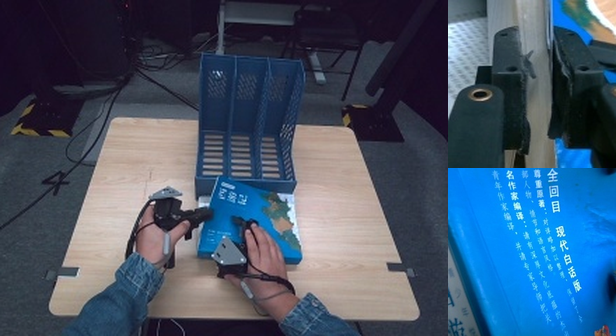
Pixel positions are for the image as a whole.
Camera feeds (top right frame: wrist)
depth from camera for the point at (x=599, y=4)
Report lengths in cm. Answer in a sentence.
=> That's 39.0 centimetres.
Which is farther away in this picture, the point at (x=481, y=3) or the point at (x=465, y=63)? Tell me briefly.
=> the point at (x=481, y=3)
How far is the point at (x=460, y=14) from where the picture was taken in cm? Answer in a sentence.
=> That's 19.2 centimetres.
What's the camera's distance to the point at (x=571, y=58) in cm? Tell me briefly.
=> 9.0 centimetres, roughly.
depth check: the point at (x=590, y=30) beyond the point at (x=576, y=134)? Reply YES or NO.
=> YES
